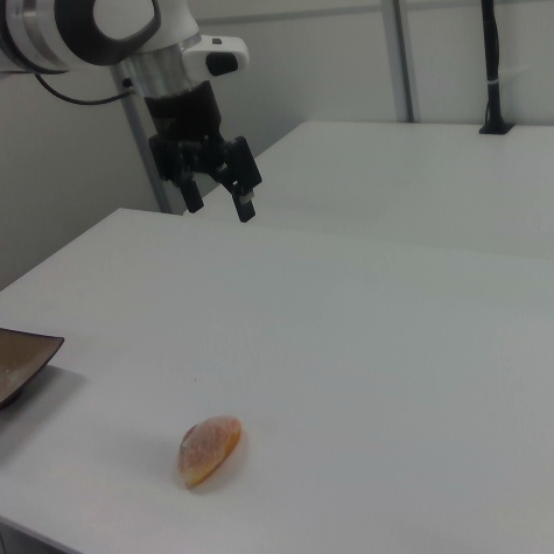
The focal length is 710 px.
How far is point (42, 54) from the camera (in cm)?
66.5
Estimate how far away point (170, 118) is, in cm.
77.5
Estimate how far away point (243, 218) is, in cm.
84.4
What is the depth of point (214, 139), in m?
0.801
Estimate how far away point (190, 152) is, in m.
0.827
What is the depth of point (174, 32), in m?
0.730
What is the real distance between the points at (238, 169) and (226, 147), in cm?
2.8
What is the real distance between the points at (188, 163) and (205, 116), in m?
0.078
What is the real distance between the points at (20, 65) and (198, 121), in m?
0.183
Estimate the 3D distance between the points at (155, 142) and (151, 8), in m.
0.202
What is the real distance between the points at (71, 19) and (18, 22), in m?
0.065
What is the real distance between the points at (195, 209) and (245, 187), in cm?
12.6
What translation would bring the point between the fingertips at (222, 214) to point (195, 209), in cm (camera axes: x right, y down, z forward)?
-3.8, -0.8, 2.0
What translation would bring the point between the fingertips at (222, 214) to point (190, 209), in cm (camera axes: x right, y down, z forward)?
-4.2, -0.7, 1.4
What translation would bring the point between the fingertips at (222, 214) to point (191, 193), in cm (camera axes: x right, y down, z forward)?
-4.0, -2.7, 1.1
